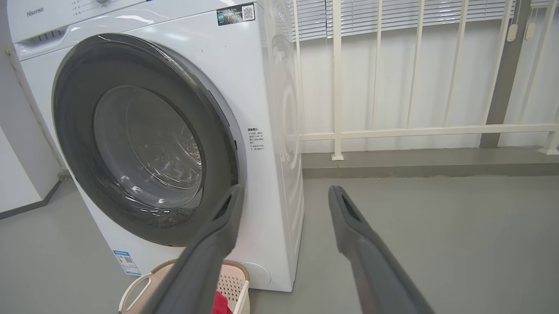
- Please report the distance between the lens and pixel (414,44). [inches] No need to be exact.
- 45 in
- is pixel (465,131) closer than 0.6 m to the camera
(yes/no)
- no
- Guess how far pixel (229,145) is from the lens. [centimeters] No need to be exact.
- 41 cm
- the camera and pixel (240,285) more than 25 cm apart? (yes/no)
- yes
